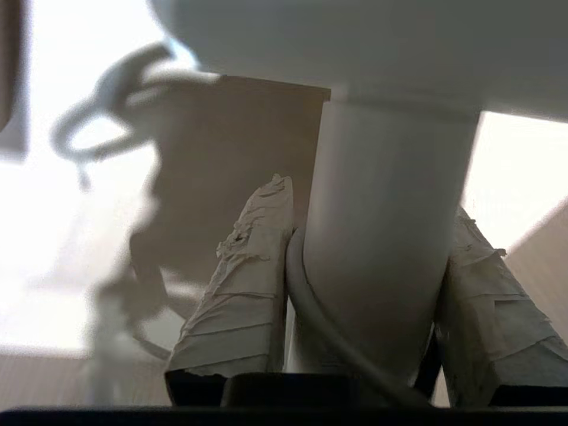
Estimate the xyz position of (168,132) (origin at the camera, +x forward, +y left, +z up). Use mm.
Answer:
(159, 46, 32)

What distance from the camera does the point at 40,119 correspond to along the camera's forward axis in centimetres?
15.1

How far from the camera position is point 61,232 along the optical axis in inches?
7.19

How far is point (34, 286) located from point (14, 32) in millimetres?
123

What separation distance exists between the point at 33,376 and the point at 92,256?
0.099m

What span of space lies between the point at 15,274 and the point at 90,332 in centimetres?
5.6

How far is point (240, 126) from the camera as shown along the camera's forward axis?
0.532 feet

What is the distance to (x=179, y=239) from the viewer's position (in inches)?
7.60

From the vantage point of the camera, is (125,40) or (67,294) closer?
(125,40)

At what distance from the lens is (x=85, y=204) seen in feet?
0.572

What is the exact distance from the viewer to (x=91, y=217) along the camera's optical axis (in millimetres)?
179

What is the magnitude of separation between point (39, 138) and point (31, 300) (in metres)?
0.098

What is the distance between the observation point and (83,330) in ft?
0.751

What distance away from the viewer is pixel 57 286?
204 mm

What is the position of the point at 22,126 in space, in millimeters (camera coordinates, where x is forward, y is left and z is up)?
(152, 96, 32)
